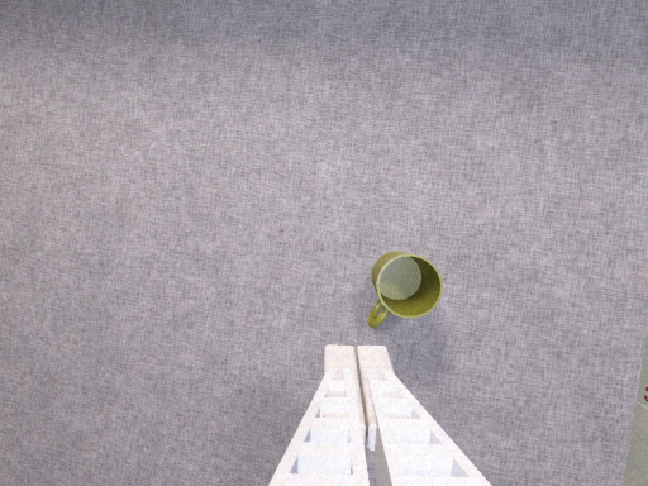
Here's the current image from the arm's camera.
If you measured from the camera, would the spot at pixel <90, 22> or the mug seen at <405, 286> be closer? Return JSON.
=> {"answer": "mug seen at <405, 286>"}
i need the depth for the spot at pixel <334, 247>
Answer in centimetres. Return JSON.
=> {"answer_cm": 41.6}
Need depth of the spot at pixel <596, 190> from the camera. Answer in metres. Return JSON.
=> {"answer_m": 0.375}
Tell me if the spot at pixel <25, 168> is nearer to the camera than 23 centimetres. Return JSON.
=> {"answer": false}
